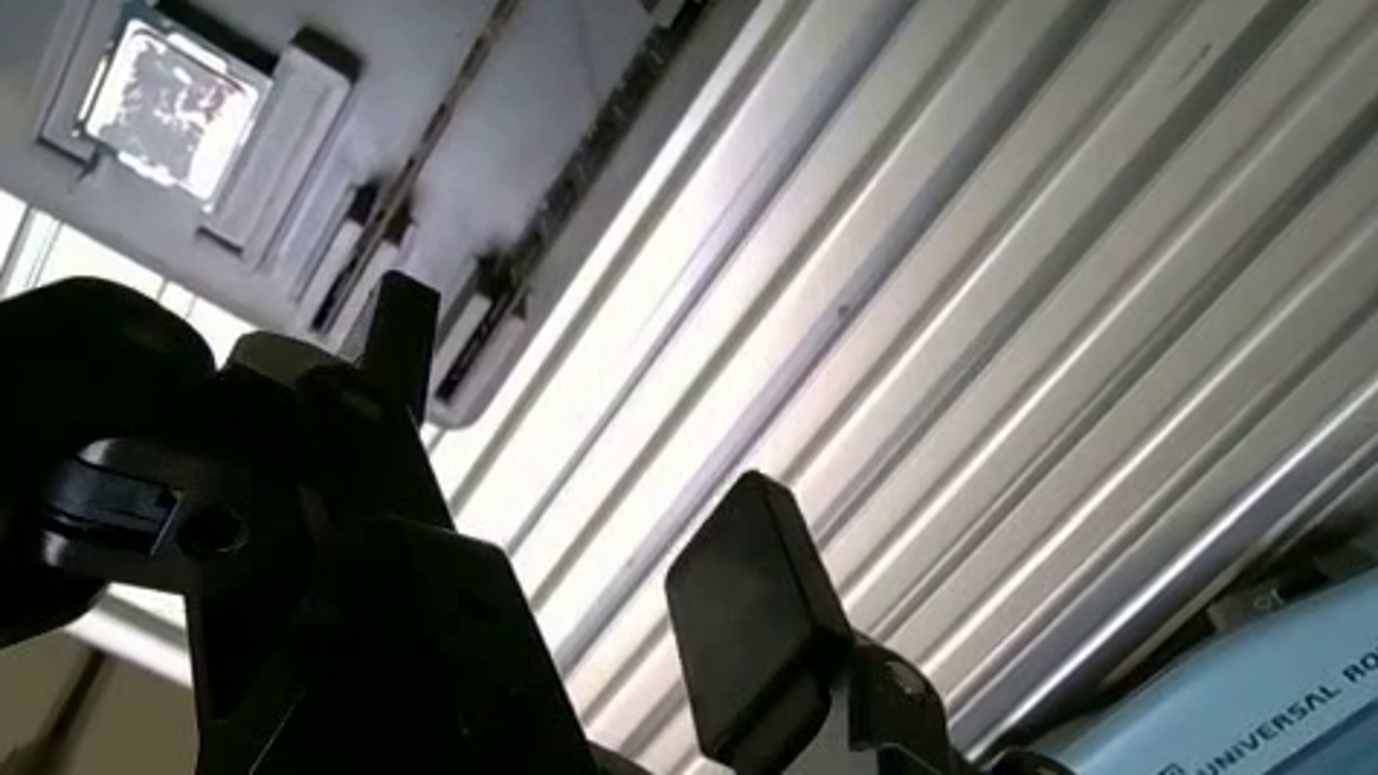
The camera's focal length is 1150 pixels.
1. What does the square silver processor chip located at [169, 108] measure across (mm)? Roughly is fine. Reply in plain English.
The span of the square silver processor chip located at [169, 108] from edge to edge is 35 mm.
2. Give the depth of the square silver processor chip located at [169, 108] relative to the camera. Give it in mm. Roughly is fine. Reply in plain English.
The camera depth at the square silver processor chip located at [169, 108] is 269 mm.
